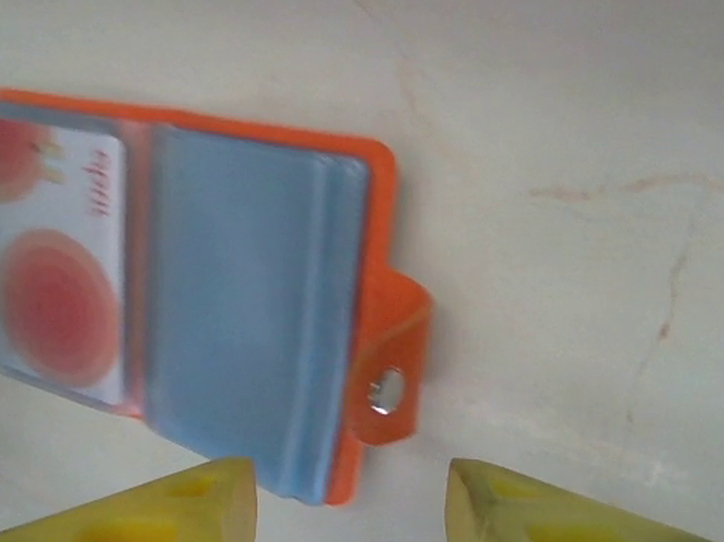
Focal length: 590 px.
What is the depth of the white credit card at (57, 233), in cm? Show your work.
Real size ≈ 8.6 cm
Opposite edges: (57, 128), (57, 389)
Size in pixels = 389 - 128 = 261 px
Depth = focal length × real size / size in pixels = 590 × 8.6 / 261 = 19.4 cm
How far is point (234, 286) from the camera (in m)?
0.164
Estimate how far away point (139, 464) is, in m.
0.210
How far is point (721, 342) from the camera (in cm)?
13.2
